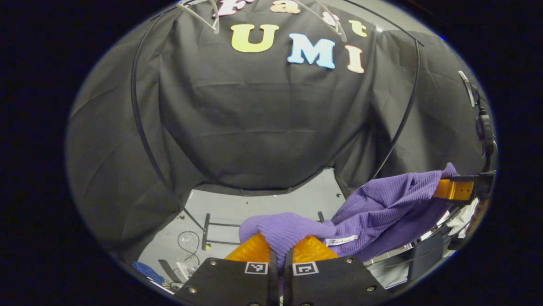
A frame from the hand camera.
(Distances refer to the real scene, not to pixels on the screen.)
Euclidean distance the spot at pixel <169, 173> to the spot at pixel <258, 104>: 78 centimeters
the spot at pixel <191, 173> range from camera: 96 centimeters
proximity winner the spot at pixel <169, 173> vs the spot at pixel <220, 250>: the spot at pixel <220, 250>
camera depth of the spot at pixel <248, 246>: 9 centimeters
